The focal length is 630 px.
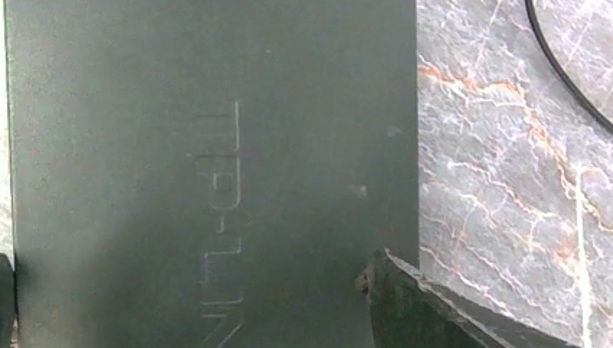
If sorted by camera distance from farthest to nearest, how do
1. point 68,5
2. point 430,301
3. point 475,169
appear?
point 475,169, point 68,5, point 430,301

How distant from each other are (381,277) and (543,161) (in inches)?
3.07

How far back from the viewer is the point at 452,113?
19.0 cm

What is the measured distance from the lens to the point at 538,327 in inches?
7.75

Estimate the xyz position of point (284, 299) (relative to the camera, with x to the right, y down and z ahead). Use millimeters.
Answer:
(-6, 31, 153)

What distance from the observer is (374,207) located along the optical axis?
0.523ft

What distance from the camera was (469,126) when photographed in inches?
7.54

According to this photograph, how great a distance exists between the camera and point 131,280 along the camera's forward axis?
14.4cm

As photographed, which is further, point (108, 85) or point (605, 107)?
point (605, 107)

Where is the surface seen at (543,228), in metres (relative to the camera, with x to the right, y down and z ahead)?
(0.068, 0.016, 0.197)

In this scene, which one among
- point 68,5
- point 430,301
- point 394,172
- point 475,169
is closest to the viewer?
point 430,301

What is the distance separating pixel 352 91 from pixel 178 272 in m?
0.06

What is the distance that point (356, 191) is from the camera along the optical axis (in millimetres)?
158

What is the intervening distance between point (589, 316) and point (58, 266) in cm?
15.5

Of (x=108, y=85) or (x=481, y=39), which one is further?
(x=481, y=39)

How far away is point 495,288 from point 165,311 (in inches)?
3.96

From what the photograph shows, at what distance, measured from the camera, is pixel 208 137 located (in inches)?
5.84

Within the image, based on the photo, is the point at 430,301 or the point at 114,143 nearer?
the point at 430,301

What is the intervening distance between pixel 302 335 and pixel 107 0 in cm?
9.3

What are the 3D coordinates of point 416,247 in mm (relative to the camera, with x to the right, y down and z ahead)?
(27, 19, 163)

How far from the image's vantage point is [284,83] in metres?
0.15

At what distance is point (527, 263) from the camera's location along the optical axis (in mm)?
196
